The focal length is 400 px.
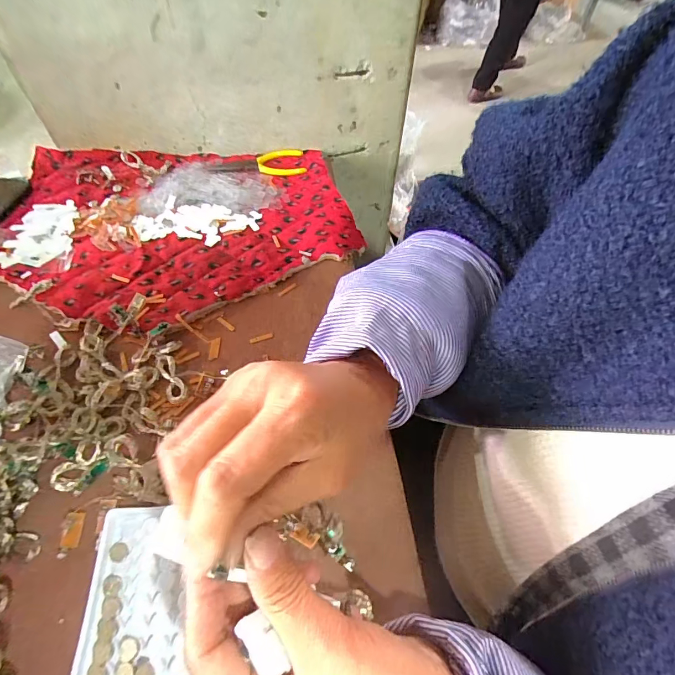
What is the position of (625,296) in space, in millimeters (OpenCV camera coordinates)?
(138, -19, 190)

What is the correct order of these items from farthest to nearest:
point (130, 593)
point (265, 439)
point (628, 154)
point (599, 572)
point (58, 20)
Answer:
point (58, 20), point (130, 593), point (599, 572), point (628, 154), point (265, 439)

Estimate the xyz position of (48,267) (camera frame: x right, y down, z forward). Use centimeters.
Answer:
(-30.2, -7.3, 41.7)

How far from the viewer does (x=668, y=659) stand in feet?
0.544

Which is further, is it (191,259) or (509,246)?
(191,259)

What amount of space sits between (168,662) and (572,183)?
38.1cm

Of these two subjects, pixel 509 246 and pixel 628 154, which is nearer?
pixel 628 154

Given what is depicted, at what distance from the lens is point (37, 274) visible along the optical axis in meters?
0.413

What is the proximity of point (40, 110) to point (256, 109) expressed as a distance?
0.255 m

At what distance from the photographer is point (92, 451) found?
1.032ft

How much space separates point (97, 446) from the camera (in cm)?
31.7

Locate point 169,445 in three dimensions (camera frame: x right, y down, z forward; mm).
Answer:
(-74, 47, 174)

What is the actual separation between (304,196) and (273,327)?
0.198 meters

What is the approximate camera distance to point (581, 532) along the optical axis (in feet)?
0.780

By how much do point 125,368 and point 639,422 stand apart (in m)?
0.380

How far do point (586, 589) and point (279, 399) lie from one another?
8.01 inches

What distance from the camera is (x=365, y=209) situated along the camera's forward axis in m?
0.658

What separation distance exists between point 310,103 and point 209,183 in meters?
0.164

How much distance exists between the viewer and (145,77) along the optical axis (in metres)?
0.456

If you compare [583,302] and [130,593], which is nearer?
[583,302]

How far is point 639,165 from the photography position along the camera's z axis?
176 mm

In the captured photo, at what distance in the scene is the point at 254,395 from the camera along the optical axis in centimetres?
17.7

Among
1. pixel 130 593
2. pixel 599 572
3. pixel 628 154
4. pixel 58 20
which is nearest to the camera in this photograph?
pixel 628 154
